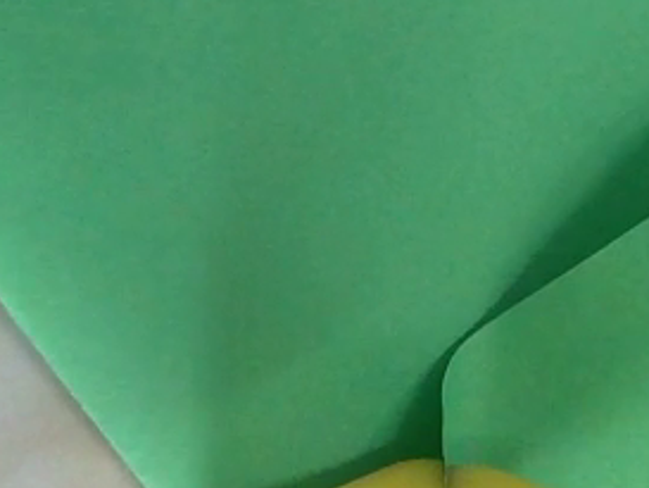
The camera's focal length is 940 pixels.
The estimated depth of the paper located at [288, 22] from the camera is 9 centimeters.
Between the paper located at [288, 22] and point [583, 313], the distance is 5 centimeters.
Taking depth into account, point [139, 317] and point [464, 77] are 4 centimeters apart.
Along the camera's viewing axis, point [464, 77] is 10 centimeters out.
Point [583, 313] sits 10 centimeters from the camera.
The range from the camera to point [635, 398] is 11 centimeters.
